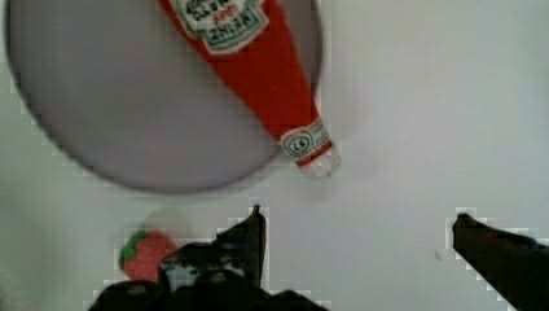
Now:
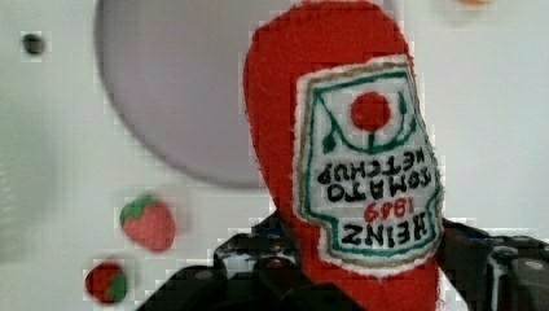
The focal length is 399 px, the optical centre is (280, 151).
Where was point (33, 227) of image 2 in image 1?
out of view
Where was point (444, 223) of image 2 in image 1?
on the gripper
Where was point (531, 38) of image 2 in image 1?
out of view
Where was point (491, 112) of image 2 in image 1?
[518, 83]
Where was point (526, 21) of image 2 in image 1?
out of view
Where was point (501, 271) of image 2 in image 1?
on the gripper
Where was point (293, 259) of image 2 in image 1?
on the gripper
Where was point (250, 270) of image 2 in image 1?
on the gripper
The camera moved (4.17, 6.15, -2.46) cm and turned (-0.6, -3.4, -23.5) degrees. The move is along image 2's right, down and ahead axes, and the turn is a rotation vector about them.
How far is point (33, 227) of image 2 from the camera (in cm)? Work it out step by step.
Same point in image 1: out of view, so can't triangulate
Depth by eye ≈ 39.6 cm
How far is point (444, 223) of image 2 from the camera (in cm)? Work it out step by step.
Same point in image 1: it moves with the camera, so can't triangulate
Depth by eye ≈ 14.6 cm
